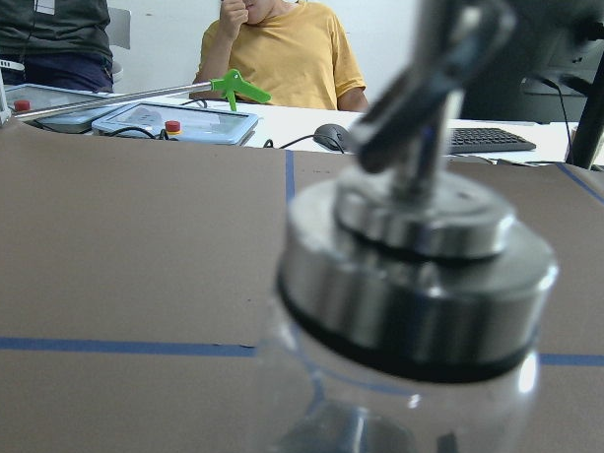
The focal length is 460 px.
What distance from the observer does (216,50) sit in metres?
1.416

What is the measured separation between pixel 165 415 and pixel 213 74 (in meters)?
1.340

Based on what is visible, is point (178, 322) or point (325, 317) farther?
point (178, 322)

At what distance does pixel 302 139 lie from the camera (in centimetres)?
100.3

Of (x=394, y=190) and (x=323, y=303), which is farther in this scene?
(x=394, y=190)

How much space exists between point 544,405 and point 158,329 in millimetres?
243

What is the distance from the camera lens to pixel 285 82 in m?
1.435

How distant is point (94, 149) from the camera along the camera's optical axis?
1.884 feet

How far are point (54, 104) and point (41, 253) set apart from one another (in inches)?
30.25

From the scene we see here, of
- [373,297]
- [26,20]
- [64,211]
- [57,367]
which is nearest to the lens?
[373,297]

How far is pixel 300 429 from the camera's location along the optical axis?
0.233 meters

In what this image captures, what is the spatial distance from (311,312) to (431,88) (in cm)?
15.2

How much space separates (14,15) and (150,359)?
1.529 m

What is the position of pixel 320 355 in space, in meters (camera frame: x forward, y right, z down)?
(0.251, 0.010, 0.071)

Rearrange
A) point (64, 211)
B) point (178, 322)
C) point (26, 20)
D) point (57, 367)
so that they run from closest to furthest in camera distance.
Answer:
point (57, 367) < point (178, 322) < point (64, 211) < point (26, 20)

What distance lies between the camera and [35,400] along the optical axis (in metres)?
0.241

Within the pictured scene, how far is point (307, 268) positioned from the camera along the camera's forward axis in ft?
0.822

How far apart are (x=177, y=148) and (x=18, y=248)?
0.918 ft

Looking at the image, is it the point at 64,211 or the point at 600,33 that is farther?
the point at 600,33

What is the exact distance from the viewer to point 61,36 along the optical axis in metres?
1.441

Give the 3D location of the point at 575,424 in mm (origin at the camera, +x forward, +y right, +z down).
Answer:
(258, 157, 114)

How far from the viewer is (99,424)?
0.758 feet

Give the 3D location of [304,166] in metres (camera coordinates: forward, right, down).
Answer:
(0.591, 0.004, -0.077)
